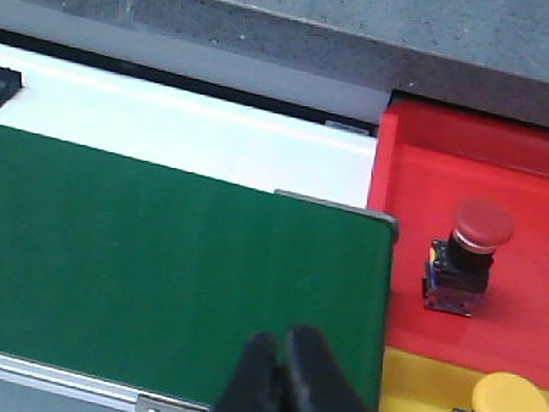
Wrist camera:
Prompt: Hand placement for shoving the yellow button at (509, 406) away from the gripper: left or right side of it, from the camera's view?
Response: left

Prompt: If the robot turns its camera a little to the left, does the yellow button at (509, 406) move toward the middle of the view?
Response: no

